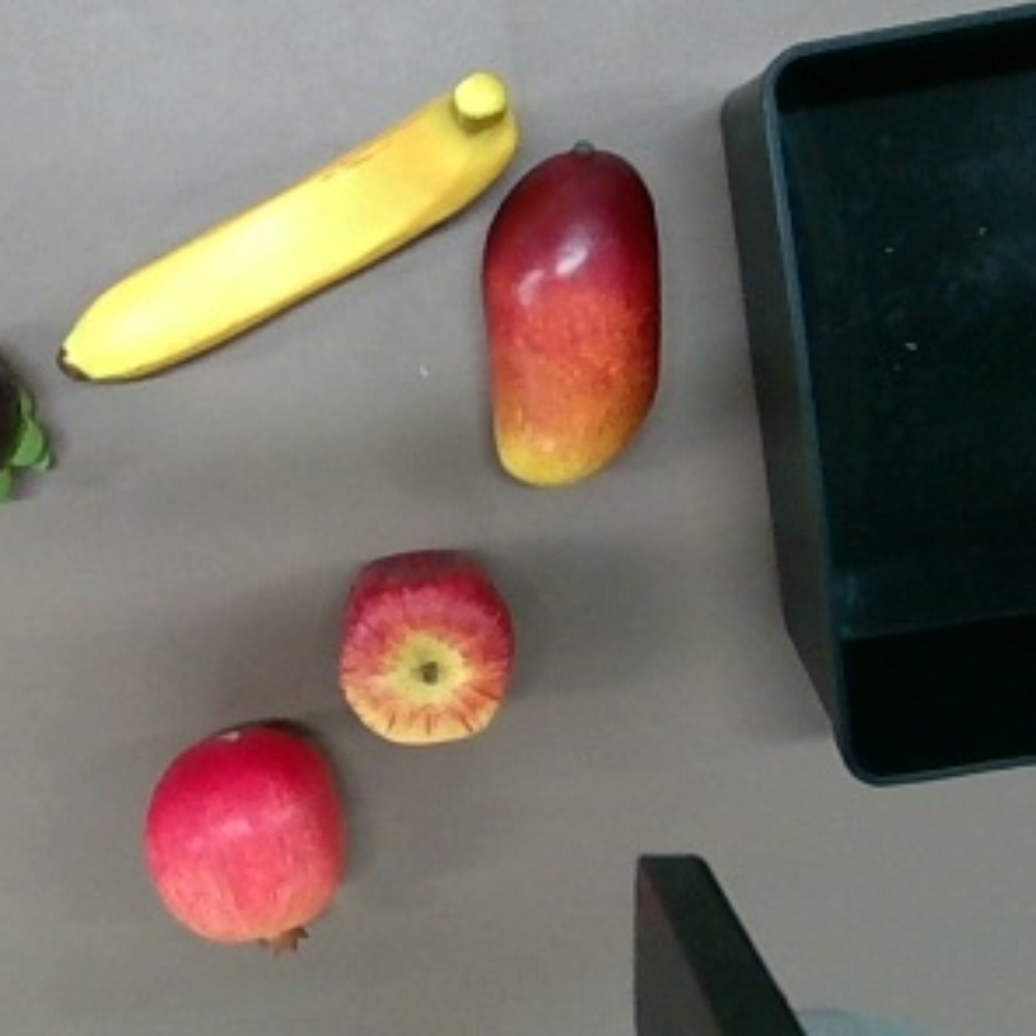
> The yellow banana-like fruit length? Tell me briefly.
Best guess, 7.3 inches.
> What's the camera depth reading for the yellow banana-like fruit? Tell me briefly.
18.2 inches from the camera.
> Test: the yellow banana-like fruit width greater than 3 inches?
No
